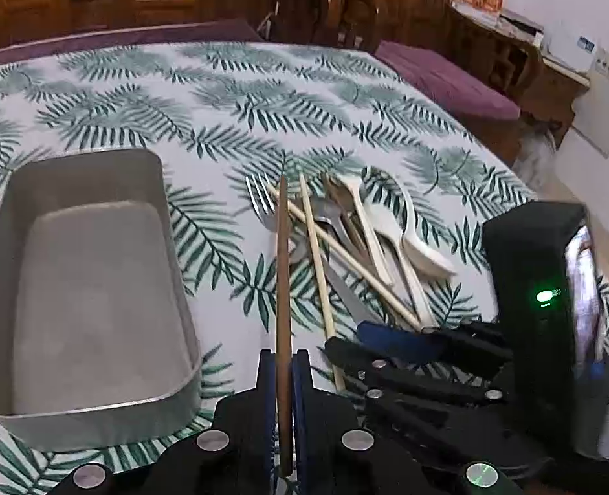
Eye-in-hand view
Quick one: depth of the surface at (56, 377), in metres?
0.198 metres
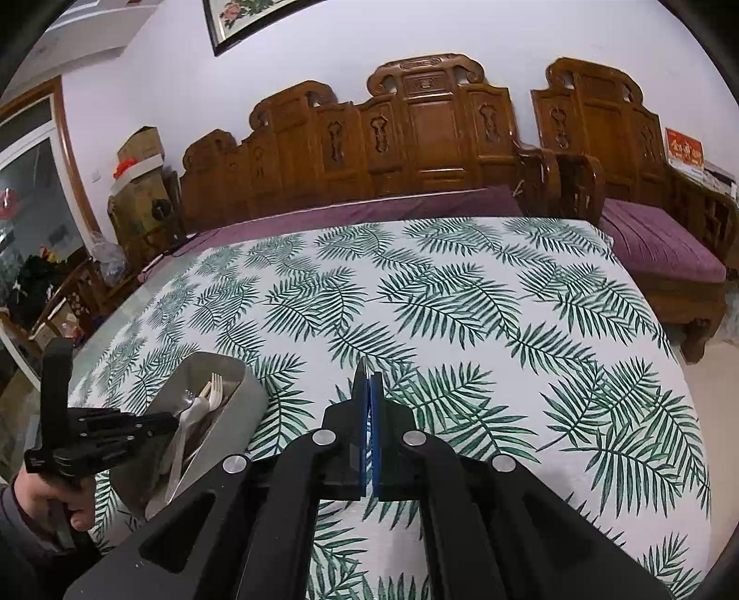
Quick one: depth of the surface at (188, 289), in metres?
0.630 metres
